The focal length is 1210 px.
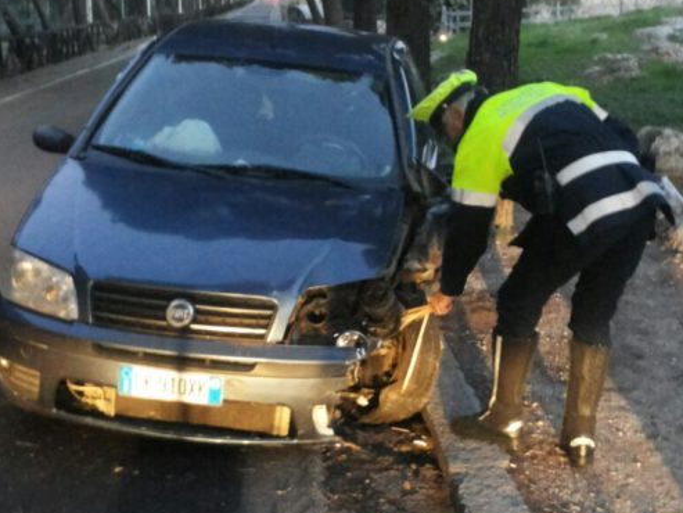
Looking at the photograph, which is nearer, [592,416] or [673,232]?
[592,416]

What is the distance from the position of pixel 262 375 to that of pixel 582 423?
1342 mm

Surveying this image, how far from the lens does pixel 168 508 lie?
4598mm

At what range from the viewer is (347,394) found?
4.98 meters

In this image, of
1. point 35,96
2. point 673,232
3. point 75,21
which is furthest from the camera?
point 75,21

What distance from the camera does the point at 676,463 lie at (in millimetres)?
4940

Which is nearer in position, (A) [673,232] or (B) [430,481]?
(B) [430,481]

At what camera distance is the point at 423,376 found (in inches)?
201

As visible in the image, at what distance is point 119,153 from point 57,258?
45.6 inches

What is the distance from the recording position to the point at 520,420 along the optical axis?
5.09 m

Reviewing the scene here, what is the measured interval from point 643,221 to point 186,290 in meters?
1.77

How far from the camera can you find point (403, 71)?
686cm

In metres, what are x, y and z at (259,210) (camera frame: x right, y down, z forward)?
(-0.35, -0.20, 5.26)

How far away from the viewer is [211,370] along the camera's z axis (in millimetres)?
4571

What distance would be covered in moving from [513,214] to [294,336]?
217 inches

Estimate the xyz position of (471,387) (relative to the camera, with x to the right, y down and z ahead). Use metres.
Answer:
(0.63, 0.63, 5.87)

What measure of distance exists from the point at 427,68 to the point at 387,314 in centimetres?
1084

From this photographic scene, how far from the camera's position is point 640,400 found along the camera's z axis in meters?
5.68

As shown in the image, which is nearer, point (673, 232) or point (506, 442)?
point (506, 442)

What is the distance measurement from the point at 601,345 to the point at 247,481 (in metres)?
1.54

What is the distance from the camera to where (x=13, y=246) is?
5.05 meters

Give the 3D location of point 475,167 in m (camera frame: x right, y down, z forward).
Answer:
(0.51, -0.34, 4.61)

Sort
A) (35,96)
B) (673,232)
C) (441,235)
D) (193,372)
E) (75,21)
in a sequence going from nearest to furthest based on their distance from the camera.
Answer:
(193,372)
(441,235)
(673,232)
(35,96)
(75,21)
